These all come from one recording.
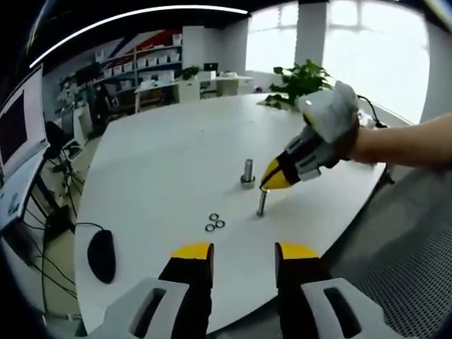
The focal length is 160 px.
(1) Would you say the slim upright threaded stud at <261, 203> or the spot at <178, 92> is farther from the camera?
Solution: the spot at <178, 92>
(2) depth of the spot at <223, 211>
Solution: 0.323 m
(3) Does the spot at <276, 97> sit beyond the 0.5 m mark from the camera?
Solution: yes
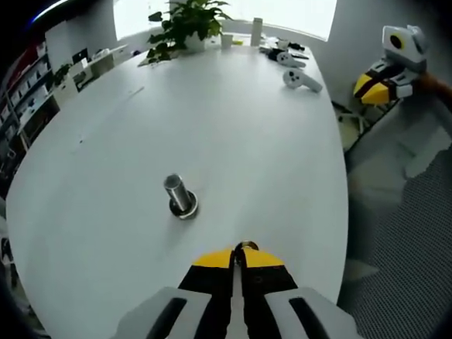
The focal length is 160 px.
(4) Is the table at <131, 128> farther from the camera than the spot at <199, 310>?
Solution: yes
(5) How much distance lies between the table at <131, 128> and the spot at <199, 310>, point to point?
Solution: 0.360 m
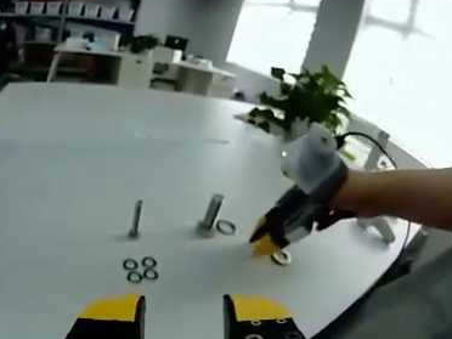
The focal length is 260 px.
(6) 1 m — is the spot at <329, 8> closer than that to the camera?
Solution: no
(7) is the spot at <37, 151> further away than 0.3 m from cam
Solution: yes
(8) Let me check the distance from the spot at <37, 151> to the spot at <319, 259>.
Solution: 0.597 m
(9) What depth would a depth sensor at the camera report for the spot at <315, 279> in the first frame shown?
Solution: 0.056 m
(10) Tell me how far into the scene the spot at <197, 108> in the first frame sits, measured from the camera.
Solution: 0.952 m
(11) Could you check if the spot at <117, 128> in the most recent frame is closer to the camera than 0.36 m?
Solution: no
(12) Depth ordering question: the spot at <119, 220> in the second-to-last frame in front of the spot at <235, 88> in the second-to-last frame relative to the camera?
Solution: yes
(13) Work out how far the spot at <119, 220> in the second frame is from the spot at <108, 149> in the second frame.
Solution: 0.168 m
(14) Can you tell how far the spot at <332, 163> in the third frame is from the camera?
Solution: 0.289 m
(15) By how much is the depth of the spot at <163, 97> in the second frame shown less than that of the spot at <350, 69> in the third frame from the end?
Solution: 1.171 m
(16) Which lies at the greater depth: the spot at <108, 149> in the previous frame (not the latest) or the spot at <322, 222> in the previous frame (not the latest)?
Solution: the spot at <108, 149> in the previous frame (not the latest)
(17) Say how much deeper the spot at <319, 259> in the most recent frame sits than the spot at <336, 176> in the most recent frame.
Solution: 0.134 m
